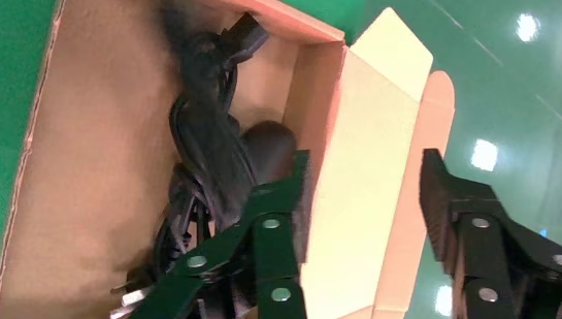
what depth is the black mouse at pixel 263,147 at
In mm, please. Approx. 342 mm
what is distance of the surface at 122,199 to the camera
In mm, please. Approx. 307 mm
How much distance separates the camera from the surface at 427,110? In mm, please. Approx. 475 mm
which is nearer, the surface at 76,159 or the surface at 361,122 The surface at 76,159
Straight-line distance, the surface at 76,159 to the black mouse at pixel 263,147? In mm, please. Approx. 122 mm
